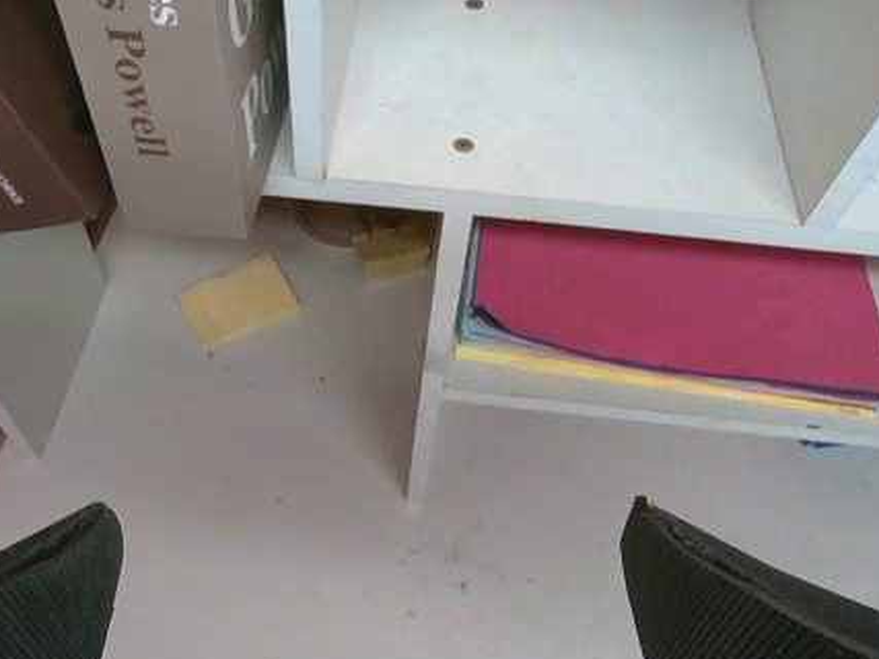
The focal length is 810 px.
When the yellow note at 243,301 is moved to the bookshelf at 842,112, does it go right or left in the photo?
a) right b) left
a
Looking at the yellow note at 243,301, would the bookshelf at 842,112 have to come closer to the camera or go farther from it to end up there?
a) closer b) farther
b
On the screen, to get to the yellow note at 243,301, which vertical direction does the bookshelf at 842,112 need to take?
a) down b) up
a
